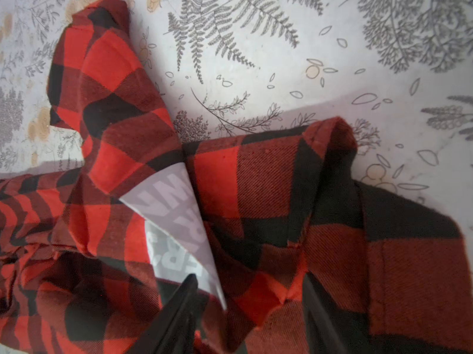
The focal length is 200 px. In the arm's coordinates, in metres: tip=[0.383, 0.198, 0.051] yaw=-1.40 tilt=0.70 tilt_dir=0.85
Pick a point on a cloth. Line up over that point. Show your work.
Cloth: pixel (69, 293)
Spot straight below the gripper: (262, 271)
Error right in the picture: about -0.177 m
Error up in the picture: about -0.043 m
Picture right, in the arm's axes = (cos(yaw), sin(yaw)) = (cos(-1.40), sin(-1.40)) = (0.170, -0.985)
Picture up, in the arm's axes = (-sin(yaw), cos(yaw)) = (0.985, 0.170)
Move = error right * picture right + error up * picture up = -0.177 * (0.170, -0.985) + (-0.043) * (0.985, 0.170) = (-0.072, 0.167) m
New position = tip + move = (0.383, 0.198) + (-0.072, 0.167) = (0.311, 0.365) m
Distance to move = sqrt((-0.072)^2 + 0.167^2) = 0.182 m
Lined up already (within 0.02 m)? 0.182 >= 0.02, so no
